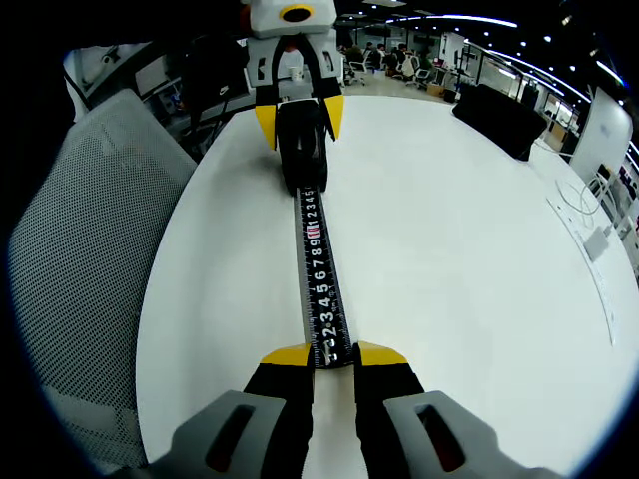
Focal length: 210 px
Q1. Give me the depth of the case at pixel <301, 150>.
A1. 6.8in

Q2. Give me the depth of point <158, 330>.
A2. 5.0in

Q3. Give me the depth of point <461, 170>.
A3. 9.4in

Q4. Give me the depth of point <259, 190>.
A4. 8.8in

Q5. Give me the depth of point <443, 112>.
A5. 16.2in

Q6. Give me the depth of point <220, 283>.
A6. 6.1in

